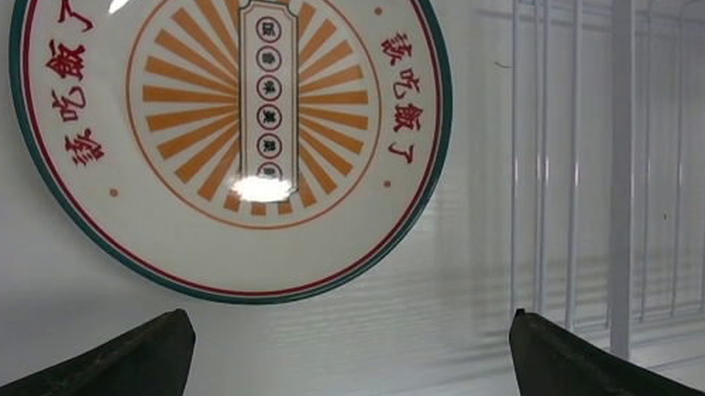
How far off is the dish rack located at (664, 28) from the hand's fingertips? (Unit: metres) A rough figure will do. Tell me briefly. Answer: roughly 0.36 m
Left or right of the gripper: the white plate located at (231, 88)? Tell me briefly. Answer: left
If I'm looking through this camera, how far away is the white plate located at (231, 88)? (Unit: metres) A rough figure will do. Tell me briefly. Answer: The white plate located at (231, 88) sits about 0.26 m away.
